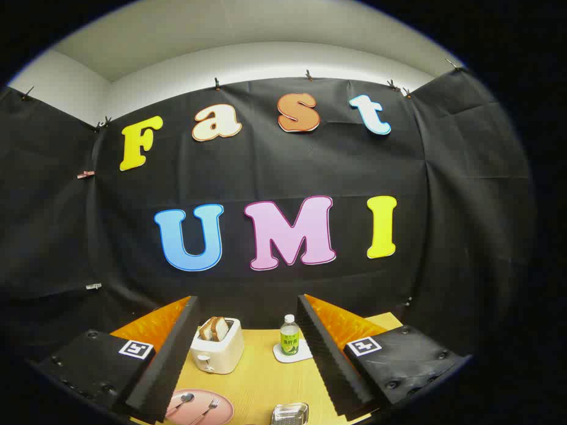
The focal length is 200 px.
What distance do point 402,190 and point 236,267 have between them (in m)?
0.88

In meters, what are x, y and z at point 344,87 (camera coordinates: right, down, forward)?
(0.393, -0.825, 0.898)

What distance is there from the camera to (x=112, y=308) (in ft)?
2.33

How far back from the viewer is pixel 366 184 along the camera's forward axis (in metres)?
0.84

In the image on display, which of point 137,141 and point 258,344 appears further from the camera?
point 137,141

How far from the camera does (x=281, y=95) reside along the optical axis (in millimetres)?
862

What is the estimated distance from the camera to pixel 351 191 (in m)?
0.83

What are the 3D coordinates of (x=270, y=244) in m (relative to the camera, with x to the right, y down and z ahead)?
(-0.051, 0.147, 0.792)

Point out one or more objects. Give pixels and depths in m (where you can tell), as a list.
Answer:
- small green-labelled bottle (289, 336): 0.517 m
- white toaster (218, 352): 0.405 m
- spoon (181, 401)
- wire cutlery holder (289, 416)
- pink plate (219, 414)

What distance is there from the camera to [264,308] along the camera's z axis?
0.79 metres

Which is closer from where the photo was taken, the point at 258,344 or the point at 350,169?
the point at 258,344

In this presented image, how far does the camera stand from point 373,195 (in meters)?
0.84

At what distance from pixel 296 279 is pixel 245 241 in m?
0.29

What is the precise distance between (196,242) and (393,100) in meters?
1.45

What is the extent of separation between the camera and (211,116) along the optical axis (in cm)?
84.2

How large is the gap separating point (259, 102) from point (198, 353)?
118.9 cm

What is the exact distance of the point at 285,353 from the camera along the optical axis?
524 mm
